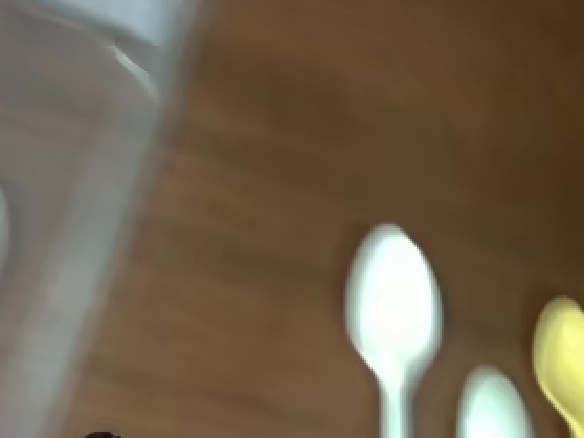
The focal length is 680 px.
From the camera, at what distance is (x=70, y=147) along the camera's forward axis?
29.4 cm

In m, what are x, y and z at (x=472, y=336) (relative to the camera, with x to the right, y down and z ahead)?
(0.084, 0.054, 0.307)

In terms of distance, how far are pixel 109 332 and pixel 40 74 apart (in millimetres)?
111

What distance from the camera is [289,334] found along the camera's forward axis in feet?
0.96

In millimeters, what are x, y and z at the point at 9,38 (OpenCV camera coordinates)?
(-115, -75, 296)

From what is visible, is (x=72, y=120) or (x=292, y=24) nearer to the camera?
(x=72, y=120)

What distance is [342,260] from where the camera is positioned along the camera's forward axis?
0.30 m

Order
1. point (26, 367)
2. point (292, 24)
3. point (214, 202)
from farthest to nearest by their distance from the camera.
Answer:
point (292, 24), point (214, 202), point (26, 367)

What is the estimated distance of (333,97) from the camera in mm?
317

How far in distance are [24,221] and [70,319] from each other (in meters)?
0.04

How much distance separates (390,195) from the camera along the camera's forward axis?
0.31m

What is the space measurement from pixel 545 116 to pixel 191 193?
180 mm

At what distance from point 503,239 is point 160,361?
0.17m

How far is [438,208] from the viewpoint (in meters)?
0.32

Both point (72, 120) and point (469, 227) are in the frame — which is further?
point (469, 227)

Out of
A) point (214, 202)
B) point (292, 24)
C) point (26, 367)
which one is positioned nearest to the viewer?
point (26, 367)

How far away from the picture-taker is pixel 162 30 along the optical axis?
1.014 feet

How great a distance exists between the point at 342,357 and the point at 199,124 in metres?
0.12

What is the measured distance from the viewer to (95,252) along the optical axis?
288mm

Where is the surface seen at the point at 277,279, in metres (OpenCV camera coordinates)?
(-0.005, 0.026, 0.298)

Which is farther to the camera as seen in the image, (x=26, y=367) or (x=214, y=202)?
(x=214, y=202)

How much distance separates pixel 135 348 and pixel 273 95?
0.410ft

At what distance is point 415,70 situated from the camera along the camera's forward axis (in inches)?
12.85
